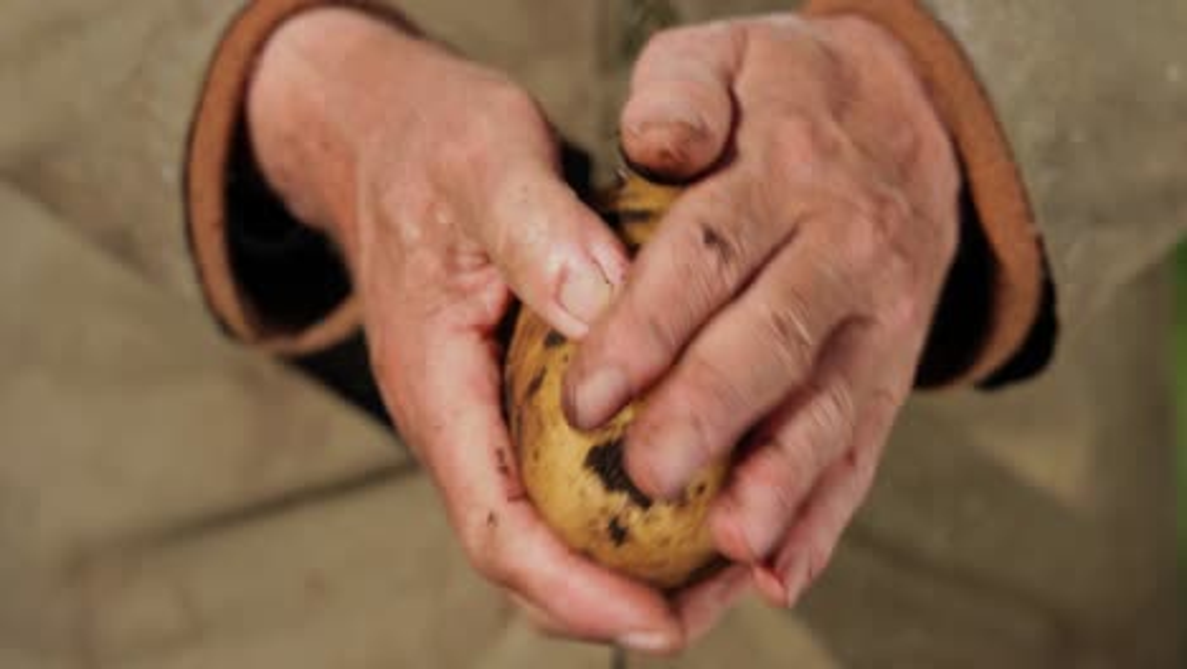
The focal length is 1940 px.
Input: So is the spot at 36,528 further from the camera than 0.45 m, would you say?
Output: yes
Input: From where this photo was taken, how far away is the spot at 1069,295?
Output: about 0.597 m
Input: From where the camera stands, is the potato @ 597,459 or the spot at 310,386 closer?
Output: the potato @ 597,459
